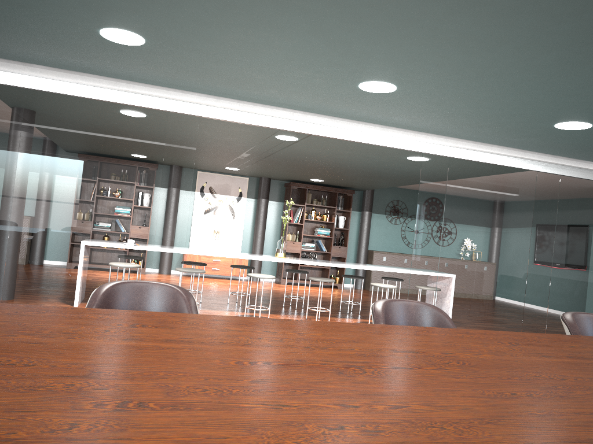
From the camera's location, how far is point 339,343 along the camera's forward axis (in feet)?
5.20

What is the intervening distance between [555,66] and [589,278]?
3.34 meters

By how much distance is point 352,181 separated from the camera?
906 cm

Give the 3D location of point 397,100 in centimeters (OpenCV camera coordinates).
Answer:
(71, -86, 363)

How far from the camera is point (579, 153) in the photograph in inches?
187

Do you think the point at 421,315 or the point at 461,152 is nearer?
the point at 421,315

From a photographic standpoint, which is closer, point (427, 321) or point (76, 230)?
point (427, 321)

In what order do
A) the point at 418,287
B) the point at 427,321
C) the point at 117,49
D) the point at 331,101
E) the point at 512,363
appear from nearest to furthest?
the point at 512,363 < the point at 427,321 < the point at 117,49 < the point at 331,101 < the point at 418,287

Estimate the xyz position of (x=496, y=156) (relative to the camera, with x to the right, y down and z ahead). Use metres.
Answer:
(1.90, -0.62, 4.88)

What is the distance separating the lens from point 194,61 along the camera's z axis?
3.22 meters

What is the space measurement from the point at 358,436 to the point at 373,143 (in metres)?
3.86

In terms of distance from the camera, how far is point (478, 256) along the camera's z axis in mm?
4857

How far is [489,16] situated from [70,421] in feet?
7.11

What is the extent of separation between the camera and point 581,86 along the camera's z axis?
9.61 ft

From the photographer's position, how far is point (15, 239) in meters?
3.76

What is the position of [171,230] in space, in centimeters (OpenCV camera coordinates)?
(-99, 7, 407)

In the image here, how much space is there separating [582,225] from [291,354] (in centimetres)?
482

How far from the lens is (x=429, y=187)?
15.5 ft

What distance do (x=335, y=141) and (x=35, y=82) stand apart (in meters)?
2.86

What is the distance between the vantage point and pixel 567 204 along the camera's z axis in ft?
16.9

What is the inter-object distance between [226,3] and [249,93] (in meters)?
1.53

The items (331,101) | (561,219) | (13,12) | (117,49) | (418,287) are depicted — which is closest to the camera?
(13,12)

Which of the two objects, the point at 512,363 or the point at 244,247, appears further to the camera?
the point at 244,247
